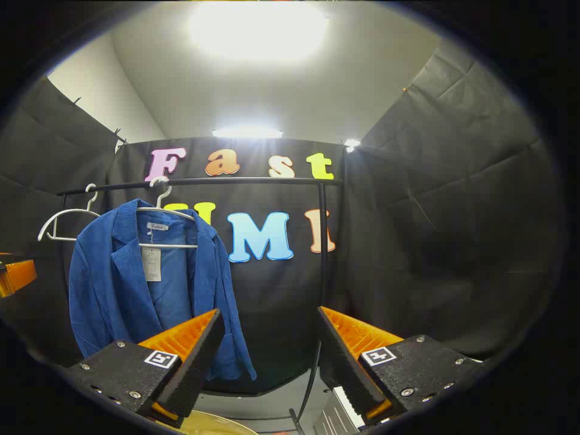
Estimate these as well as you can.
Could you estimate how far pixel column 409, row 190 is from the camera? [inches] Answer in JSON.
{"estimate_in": 27.2}
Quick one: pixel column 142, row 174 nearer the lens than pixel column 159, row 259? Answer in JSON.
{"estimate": false}
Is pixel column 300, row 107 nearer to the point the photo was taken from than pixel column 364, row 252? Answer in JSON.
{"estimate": false}
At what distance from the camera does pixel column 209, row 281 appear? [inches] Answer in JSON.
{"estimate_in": 16.2}
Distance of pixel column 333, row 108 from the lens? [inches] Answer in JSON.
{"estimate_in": 87.2}
